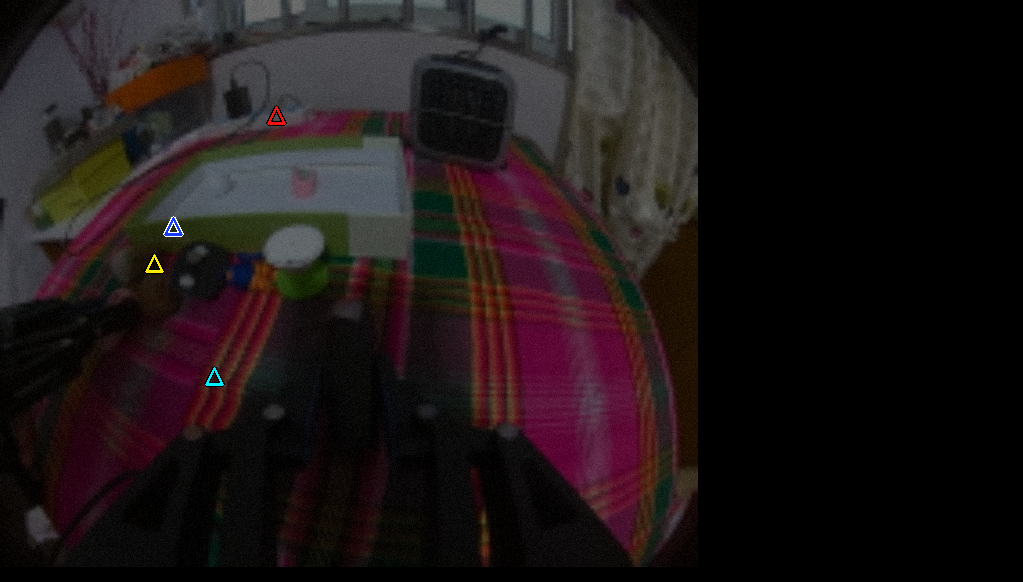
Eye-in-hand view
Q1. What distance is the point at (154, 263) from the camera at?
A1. 16.9 centimetres

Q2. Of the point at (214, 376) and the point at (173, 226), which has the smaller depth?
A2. the point at (214, 376)

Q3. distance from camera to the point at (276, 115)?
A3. 39.0 centimetres

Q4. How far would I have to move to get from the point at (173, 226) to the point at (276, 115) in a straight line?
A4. 34.8 centimetres

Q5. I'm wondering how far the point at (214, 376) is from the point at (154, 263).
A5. 11.3 centimetres

